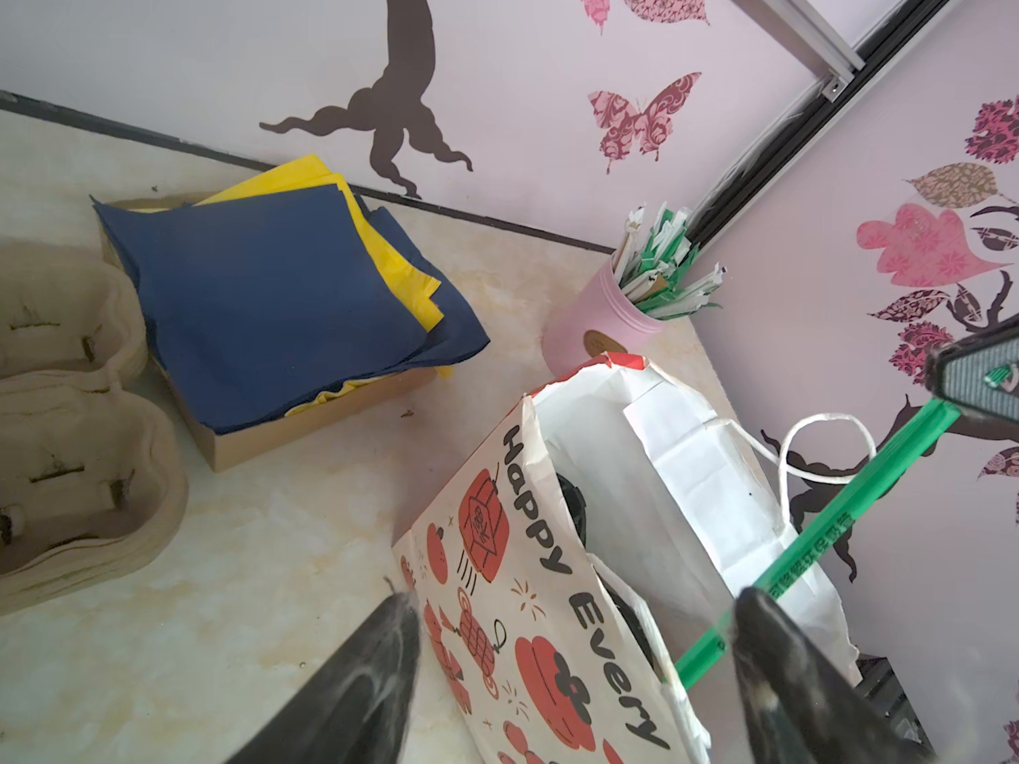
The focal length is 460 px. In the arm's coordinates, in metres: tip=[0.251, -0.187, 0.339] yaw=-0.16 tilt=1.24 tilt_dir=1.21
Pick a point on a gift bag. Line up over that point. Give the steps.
Gift bag: at (562, 626)
Going straight down, the gripper lands at: (313, 737)
Error right in the picture ~ 0.063 m
Error up in the picture ~ 0.027 m
Picture right, in the arm's axes = (cos(yaw), sin(yaw)) = (cos(-0.16), sin(-0.16)) = (0.987, -0.159)
Picture up, in the arm's axes = (-sin(yaw), cos(yaw)) = (0.159, 0.987)
Move = error right * picture right + error up * picture up = 0.063 * (0.987, -0.159) + 0.027 * (0.159, 0.987) = (0.066, 0.017) m
New position = tip + move = (0.251, -0.187) + (0.066, 0.017) = (0.317, -0.170) m
Length of the move = sqrt(0.066**2 + 0.017**2) = 0.068 m
Already lined up (within 0.02 m)? 0.068 >= 0.02, so no
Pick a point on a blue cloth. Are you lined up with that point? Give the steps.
Blue cloth: at (273, 310)
Going straight down, the gripper lands at: (313, 737)
Error right in the picture ~ -0.131 m
Error up in the picture ~ 0.267 m
Picture right, in the arm's axes = (cos(yaw), sin(yaw)) = (cos(-0.16), sin(-0.16)) = (0.987, -0.159)
Picture up, in the arm's axes = (-sin(yaw), cos(yaw)) = (0.159, 0.987)
Move = error right * picture right + error up * picture up = -0.131 * (0.987, -0.159) + 0.267 * (0.159, 0.987) = (-0.087, 0.284) m
New position = tip + move = (0.251, -0.187) + (-0.087, 0.284) = (0.164, 0.097) m
Length of the move = sqrt((-0.087)**2 + 0.284**2) = 0.297 m
Lined up (within 0.02 m)? 0.297 >= 0.02, so no
